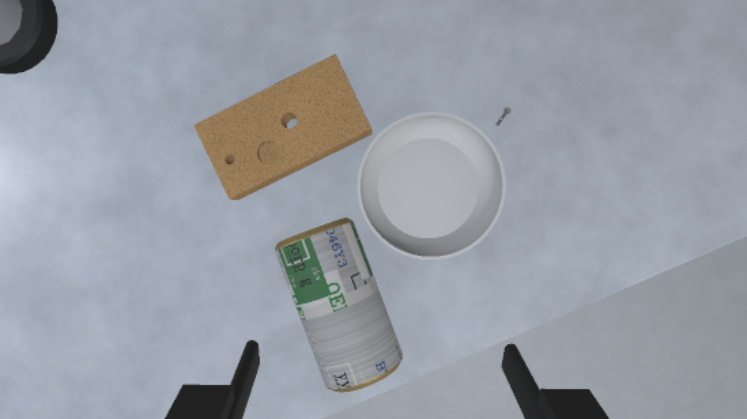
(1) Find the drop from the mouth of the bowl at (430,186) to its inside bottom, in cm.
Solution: 2.4
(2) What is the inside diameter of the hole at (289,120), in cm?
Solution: 1.3
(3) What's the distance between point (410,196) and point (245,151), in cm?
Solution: 14.1
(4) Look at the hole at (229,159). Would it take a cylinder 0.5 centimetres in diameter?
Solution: Yes
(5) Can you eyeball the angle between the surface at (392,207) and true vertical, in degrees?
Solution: 90
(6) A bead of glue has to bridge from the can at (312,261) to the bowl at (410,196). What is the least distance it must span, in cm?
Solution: 0.9
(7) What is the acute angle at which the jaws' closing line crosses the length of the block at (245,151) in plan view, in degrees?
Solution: 27
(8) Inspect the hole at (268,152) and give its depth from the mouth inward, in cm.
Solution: 0.6
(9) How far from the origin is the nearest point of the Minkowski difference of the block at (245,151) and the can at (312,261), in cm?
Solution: 5.1
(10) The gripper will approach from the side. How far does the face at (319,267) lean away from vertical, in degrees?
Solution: 89
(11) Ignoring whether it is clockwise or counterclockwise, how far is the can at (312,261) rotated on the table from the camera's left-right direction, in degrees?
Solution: 70
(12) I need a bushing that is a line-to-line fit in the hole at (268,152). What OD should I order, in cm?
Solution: 1.9
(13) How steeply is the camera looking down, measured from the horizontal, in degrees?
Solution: 88
